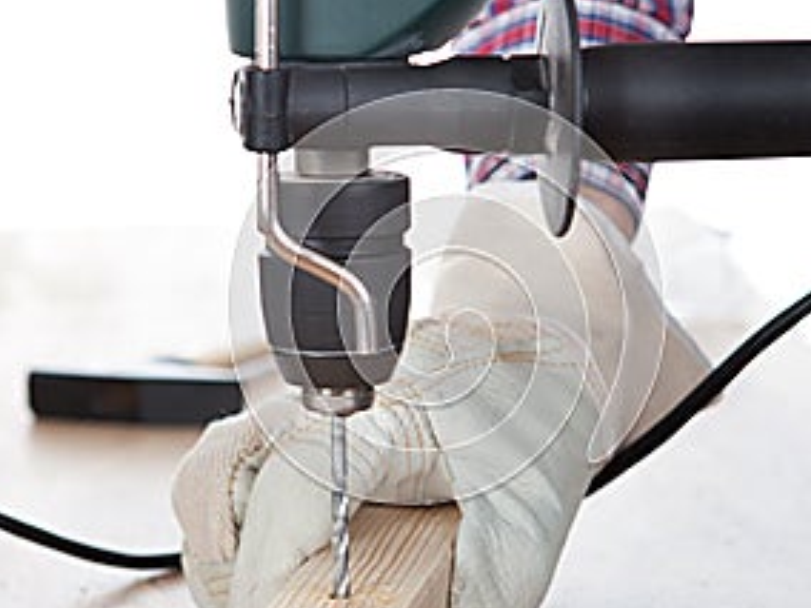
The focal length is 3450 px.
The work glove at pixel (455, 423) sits 101.6 cm from the camera.
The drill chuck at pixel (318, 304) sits 92.3 cm from the camera.
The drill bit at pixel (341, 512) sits 100.2 cm from the camera.
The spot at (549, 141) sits 91.5 cm from the camera.
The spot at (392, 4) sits 93.1 cm from the camera.
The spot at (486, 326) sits 103.8 cm from the camera.
